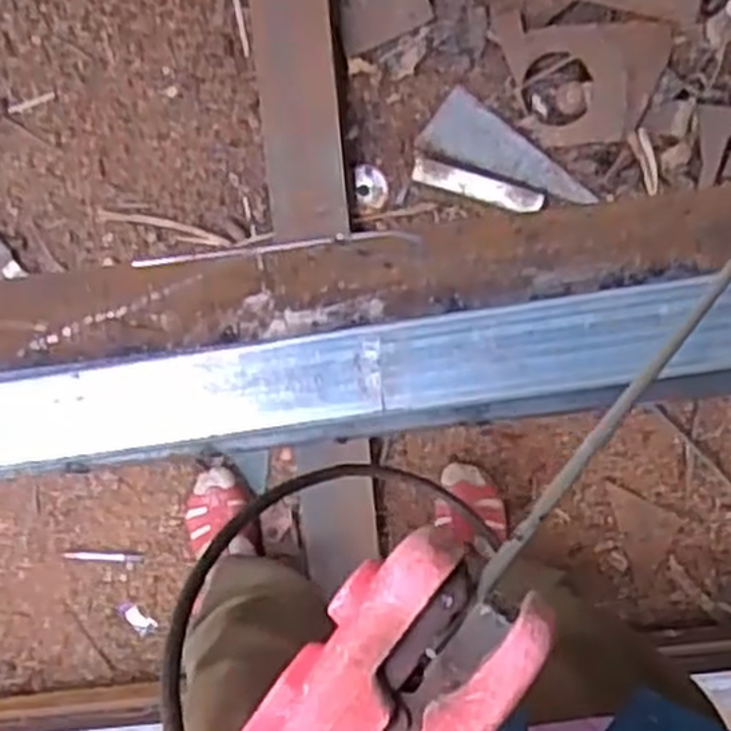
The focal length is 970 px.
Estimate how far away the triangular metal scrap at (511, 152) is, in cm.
124.0
